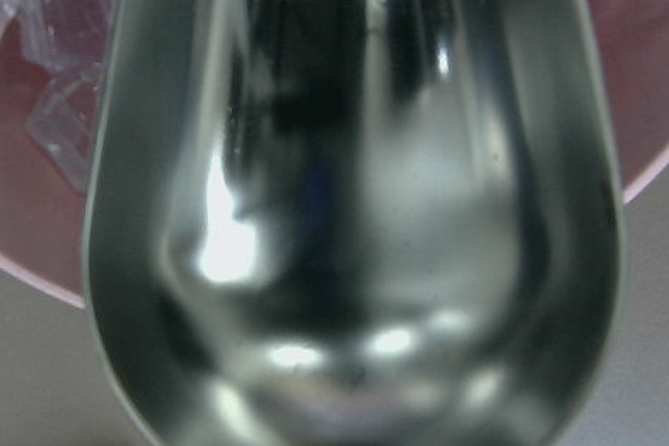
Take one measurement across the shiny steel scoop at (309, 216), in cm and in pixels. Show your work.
Actual span ≈ 10.6 cm
Endpoints: (88, 216), (618, 216)
Span in pixels = 618 - 88 = 530 px
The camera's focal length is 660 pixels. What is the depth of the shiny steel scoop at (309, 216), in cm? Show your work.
Depth = focal length * actual span / span in pixels = 660 * 10.6 / 530 = 13.2 cm
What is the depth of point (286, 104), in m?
0.152
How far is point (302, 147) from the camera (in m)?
0.152
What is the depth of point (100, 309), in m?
0.132
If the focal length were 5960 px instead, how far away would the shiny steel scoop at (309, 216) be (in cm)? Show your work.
Depth = focal length * actual span / span in pixels = 5960 * 10.6 / 530 = 119.2 cm
